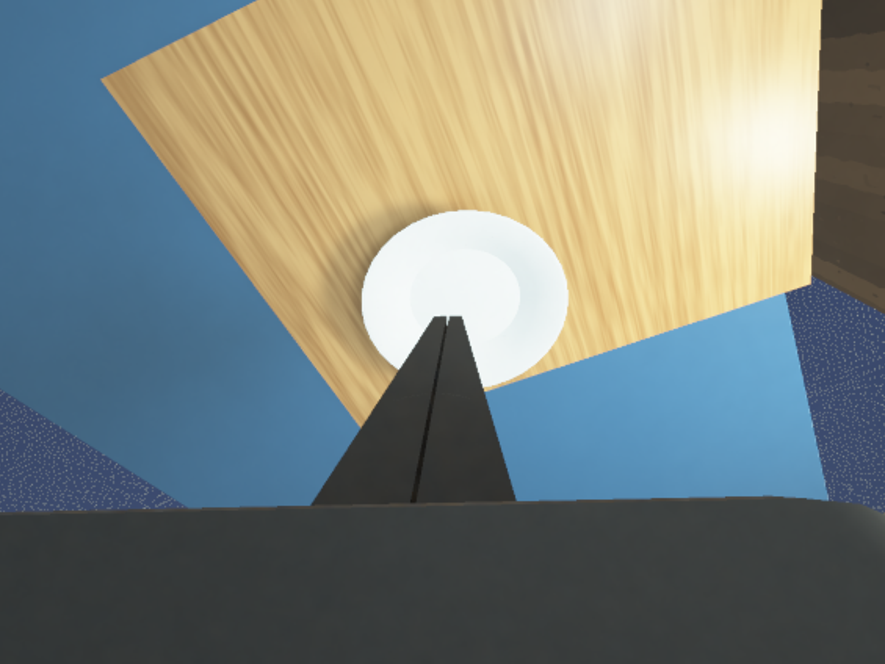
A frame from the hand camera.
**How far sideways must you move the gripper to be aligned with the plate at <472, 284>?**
Laterally, the plate lies away from the gripper tips by 0.7 centimeters to the right.

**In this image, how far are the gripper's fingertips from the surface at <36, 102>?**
From the end effector fingertips to the surface at <36, 102> it is 31.0 centimeters.

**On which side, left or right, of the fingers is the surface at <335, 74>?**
Horizontally, the surface at <335, 74> is offset from the gripper to the left.

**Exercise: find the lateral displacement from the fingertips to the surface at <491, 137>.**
Seen from the wrist camera, the surface at <491, 137> is offset from the fingertips by 2.0 centimeters to the right.

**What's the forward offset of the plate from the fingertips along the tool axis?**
The fingertips would come level with the plate after a forward move of 17.4 centimeters.

